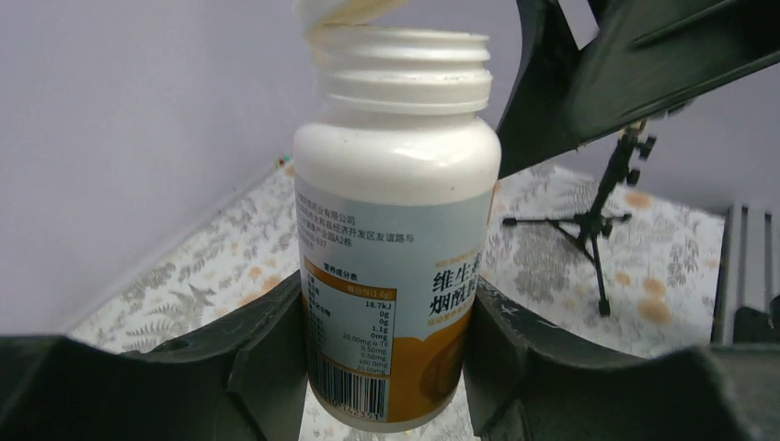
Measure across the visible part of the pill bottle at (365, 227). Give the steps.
Real size ≈ 4.5 cm
Edges: (297, 221), (485, 238)
Apparent size = sqrt((485 - 297)^2 + (238 - 221)^2) = 189 px
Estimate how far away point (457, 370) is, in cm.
11.4
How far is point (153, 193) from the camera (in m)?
0.571
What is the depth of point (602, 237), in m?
0.598
